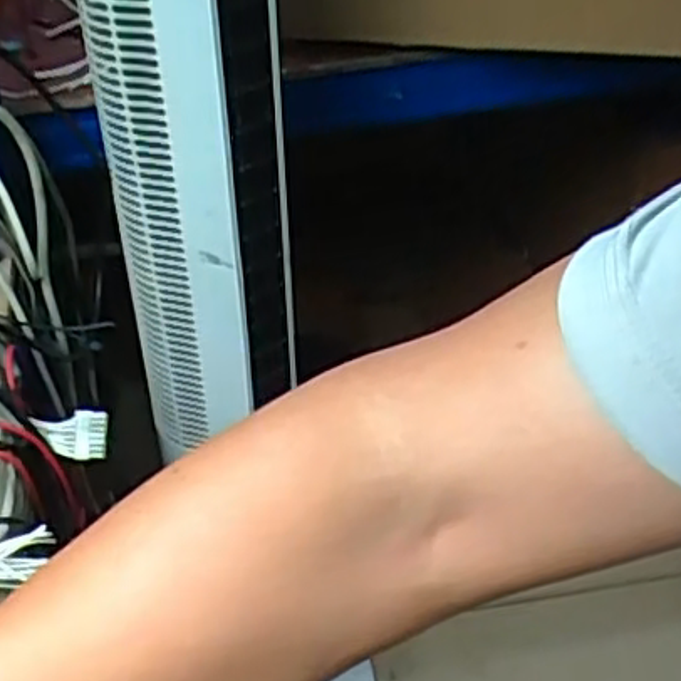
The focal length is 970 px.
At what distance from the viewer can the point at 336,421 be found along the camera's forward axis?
0.30 meters

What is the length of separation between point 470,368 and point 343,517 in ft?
0.19

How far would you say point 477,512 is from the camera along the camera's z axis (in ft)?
0.95

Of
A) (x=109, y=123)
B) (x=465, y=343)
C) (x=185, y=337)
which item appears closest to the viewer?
(x=465, y=343)

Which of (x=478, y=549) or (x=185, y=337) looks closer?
(x=478, y=549)

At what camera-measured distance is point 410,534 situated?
29.9 cm

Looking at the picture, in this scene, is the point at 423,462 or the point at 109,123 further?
the point at 109,123

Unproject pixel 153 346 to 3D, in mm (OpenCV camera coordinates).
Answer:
(-147, 5, 760)

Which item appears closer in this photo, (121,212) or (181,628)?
(181,628)

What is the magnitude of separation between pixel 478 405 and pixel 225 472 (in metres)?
0.08

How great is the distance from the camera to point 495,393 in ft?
0.94

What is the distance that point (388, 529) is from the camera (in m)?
0.30

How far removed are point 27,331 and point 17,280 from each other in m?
0.07

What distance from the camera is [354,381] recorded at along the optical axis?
0.31m

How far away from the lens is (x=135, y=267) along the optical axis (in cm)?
70.0

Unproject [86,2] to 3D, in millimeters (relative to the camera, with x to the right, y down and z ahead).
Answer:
(-155, -203, 604)

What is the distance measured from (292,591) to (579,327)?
11.5cm

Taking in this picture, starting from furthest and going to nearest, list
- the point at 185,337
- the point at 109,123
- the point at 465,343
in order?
the point at 185,337 → the point at 109,123 → the point at 465,343

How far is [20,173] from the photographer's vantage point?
64.3cm

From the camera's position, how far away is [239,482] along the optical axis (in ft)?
0.98

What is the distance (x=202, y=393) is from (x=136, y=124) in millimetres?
239

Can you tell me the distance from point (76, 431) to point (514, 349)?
0.36 metres

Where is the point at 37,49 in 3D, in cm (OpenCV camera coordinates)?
(-23.8, -22.7, 77.4)
